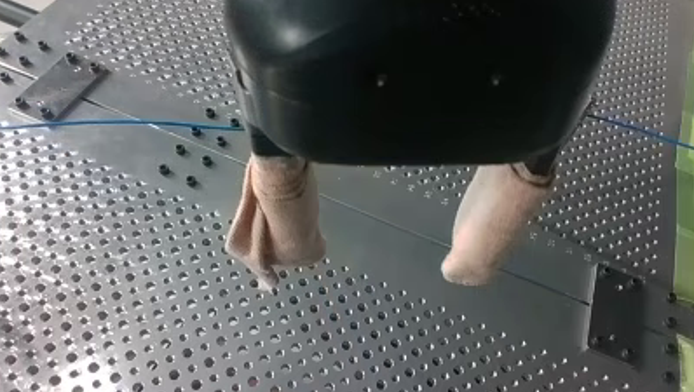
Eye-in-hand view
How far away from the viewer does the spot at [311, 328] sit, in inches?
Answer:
18.5in.
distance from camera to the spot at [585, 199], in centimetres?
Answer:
Maybe 59.9cm.
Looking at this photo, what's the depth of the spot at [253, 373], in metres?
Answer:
The camera is 0.439m from the spot at [253, 373].
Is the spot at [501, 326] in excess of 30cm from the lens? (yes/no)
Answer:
yes
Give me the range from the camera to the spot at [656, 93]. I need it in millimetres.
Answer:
About 728mm from the camera.
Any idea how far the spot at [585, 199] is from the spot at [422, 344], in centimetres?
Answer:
Approximately 27.1cm.
